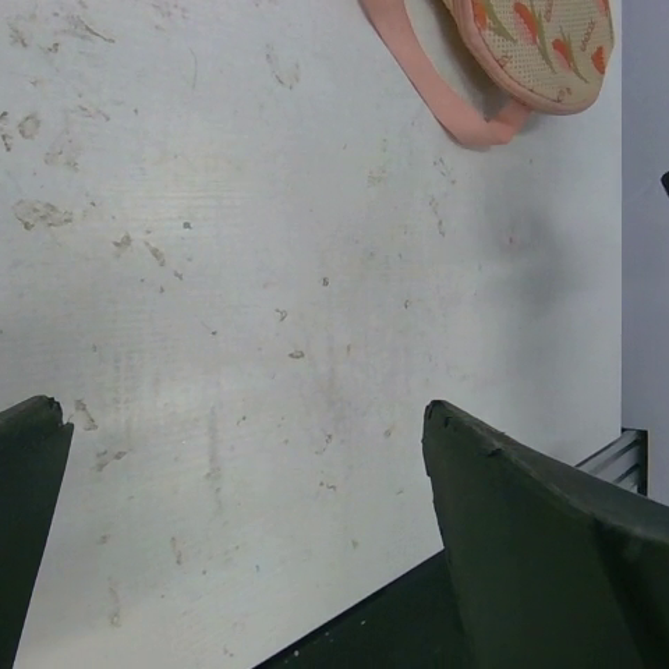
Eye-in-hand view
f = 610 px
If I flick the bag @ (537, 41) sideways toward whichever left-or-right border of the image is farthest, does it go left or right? left
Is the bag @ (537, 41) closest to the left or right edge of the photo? right
